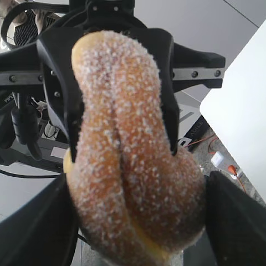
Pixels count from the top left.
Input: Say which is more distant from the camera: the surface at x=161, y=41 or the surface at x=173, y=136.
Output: the surface at x=161, y=41
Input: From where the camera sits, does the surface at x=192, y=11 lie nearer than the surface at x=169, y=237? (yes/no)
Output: no
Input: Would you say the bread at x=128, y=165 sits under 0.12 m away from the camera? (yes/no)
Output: yes
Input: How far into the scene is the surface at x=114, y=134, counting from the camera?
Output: 0.082 m
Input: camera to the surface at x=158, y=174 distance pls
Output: 0.084 m
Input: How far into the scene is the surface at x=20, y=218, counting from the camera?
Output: 0.083 m
